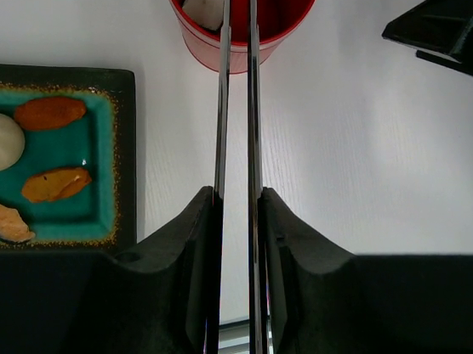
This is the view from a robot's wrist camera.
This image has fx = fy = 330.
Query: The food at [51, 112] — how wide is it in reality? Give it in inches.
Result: 1.3 inches
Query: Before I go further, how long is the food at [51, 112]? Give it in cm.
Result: 6.8 centimeters
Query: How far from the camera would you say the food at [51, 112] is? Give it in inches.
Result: 12.8 inches
